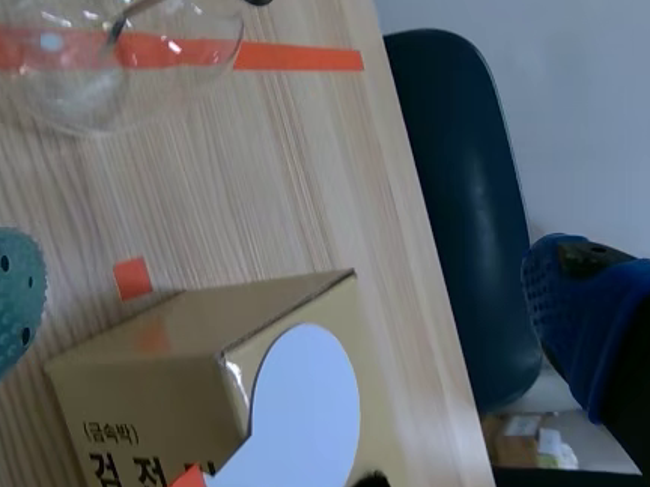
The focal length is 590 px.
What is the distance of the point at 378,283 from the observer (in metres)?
0.51

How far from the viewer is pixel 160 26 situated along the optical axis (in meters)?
0.34

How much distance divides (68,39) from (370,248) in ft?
0.96

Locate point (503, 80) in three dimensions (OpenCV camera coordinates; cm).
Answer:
(44.9, -41.1, 146.6)

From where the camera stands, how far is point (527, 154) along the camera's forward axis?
1775 mm

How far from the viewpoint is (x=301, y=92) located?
0.45 m

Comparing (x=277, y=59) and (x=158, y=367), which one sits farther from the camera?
(x=277, y=59)

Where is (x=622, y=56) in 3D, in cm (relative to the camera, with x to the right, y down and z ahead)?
(69.8, -44.1, 135.3)

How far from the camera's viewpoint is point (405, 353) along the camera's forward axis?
1.734 feet

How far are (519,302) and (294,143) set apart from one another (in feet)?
1.20

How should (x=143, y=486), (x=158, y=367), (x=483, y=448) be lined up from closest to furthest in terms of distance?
(x=158, y=367), (x=143, y=486), (x=483, y=448)

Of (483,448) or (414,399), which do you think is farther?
(483,448)

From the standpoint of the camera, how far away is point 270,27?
17.00 inches

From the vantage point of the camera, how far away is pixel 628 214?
207.2 centimetres

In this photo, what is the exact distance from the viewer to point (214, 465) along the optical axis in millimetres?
206

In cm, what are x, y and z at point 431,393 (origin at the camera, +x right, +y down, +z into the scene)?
(10.1, 14.2, 55.8)

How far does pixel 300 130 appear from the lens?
444 mm

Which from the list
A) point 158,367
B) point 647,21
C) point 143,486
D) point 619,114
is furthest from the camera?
point 619,114

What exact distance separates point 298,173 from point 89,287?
0.637ft

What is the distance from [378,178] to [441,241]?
148 millimetres

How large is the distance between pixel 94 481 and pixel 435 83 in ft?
1.69

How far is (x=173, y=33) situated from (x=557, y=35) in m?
1.19
